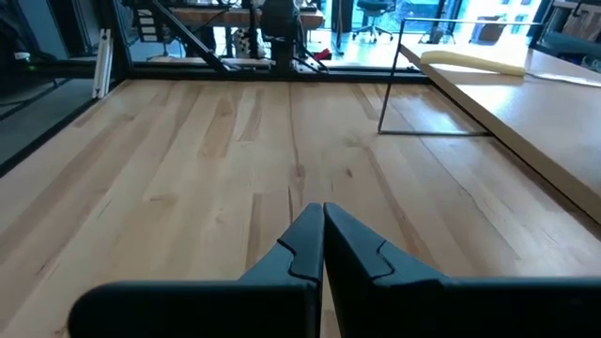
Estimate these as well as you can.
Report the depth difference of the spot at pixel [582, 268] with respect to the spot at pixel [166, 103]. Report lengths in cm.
about -29.1 cm
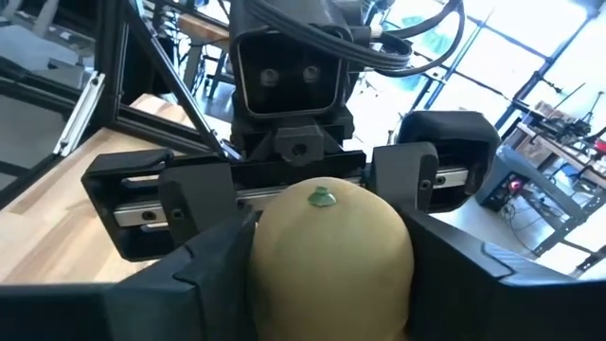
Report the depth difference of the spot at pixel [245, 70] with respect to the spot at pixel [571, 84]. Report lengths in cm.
about -328.5 cm
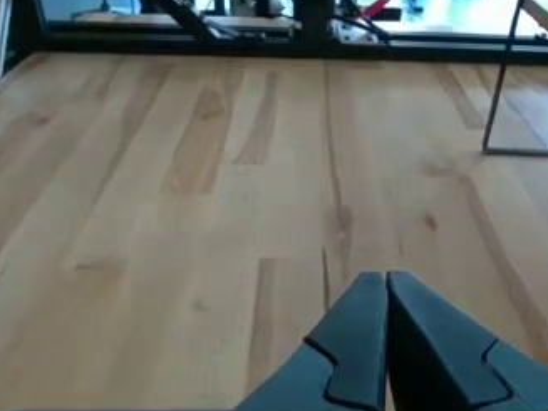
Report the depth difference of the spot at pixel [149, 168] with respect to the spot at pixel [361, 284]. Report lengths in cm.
about 38.6 cm
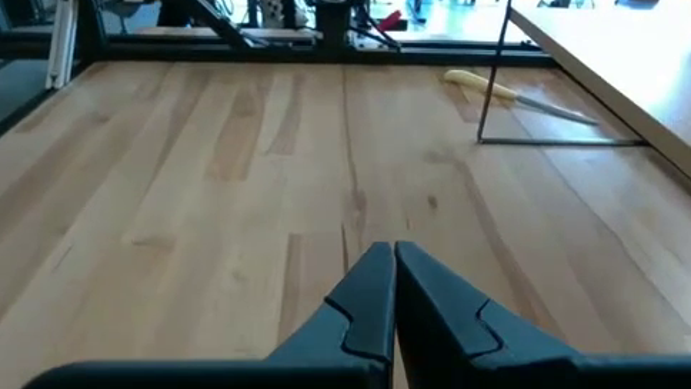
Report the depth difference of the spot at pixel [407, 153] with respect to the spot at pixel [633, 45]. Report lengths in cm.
about 15.0 cm
